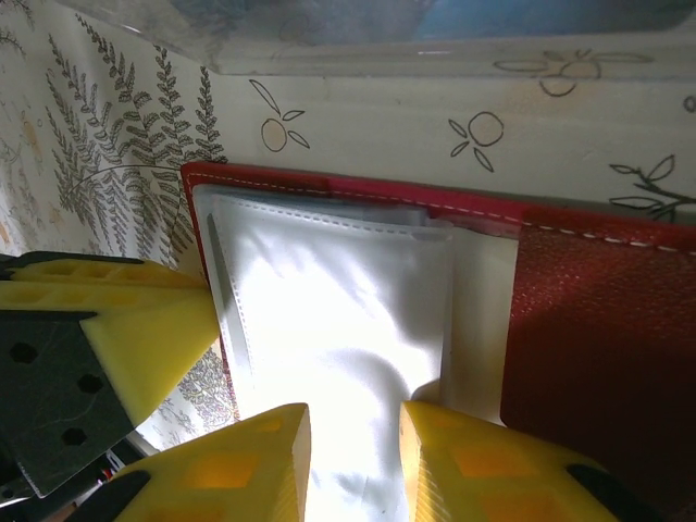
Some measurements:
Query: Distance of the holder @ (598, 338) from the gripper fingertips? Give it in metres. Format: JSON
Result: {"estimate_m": 0.052}
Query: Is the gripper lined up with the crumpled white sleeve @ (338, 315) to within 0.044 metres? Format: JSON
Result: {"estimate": true}
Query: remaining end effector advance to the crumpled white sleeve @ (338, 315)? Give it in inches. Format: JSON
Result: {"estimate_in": 0.6}
